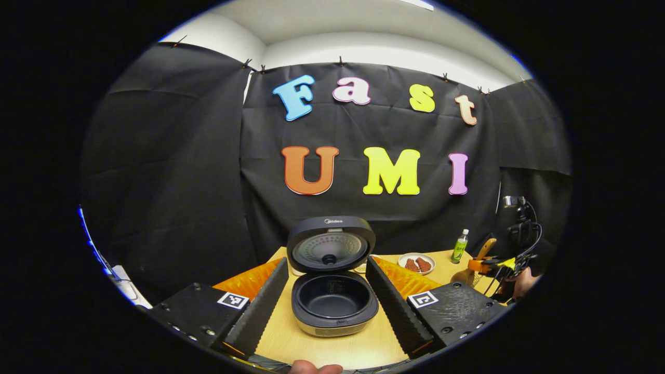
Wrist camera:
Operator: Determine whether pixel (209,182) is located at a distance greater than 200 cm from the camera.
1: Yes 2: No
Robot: 2: No
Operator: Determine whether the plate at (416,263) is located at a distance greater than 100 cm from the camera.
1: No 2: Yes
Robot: 1: No
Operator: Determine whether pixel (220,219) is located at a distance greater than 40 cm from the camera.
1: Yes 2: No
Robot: 1: Yes
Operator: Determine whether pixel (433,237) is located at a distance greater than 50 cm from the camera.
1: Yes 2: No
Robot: 1: Yes
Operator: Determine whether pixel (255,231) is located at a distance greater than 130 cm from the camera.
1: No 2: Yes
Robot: 1: No
